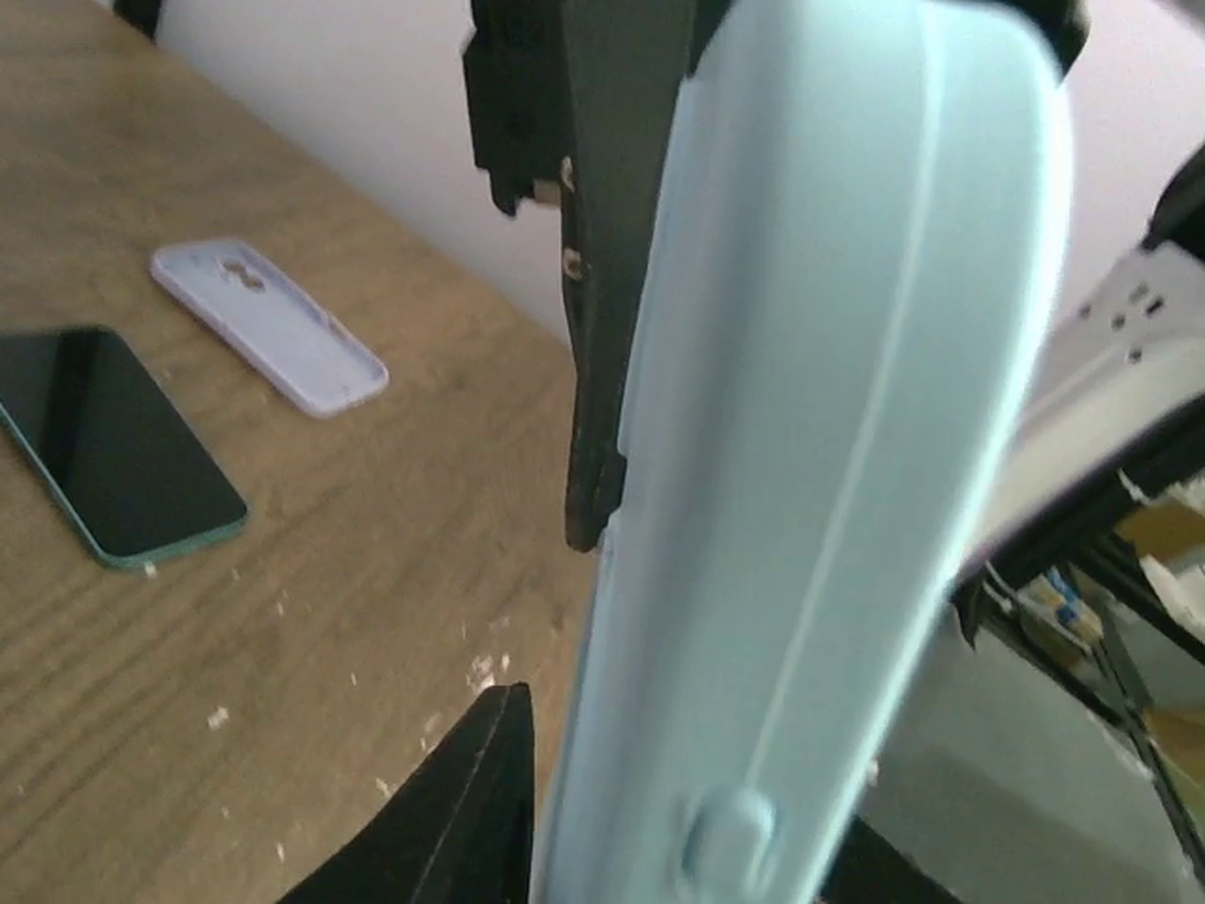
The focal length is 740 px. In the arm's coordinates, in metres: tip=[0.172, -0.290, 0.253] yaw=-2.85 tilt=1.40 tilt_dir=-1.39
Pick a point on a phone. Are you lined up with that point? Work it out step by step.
Phone: at (127, 469)
Where the gripper would land if lowered straight down: below the image
Error right in the image ≈ -0.129 m
Error up in the image ≈ 0.224 m
Image right, in the arm's axes = (cos(yaw), sin(yaw)) = (cos(-2.85), sin(-2.85)) = (-0.958, -0.287)
Image up, in the arm's axes = (-sin(yaw), cos(yaw)) = (0.287, -0.958)
Move = error right × image right + error up × image up = -0.129 × (-0.958, -0.287) + 0.224 × (0.287, -0.958) = (0.188, -0.178) m
Target = tip + move = (0.172, -0.290) + (0.188, -0.178) = (0.360, -0.468) m
Length of the move = √(0.188² + (-0.178)²) = 0.259 m
Lined up (within 0.02 m)? 0.259 ≥ 0.02, so no
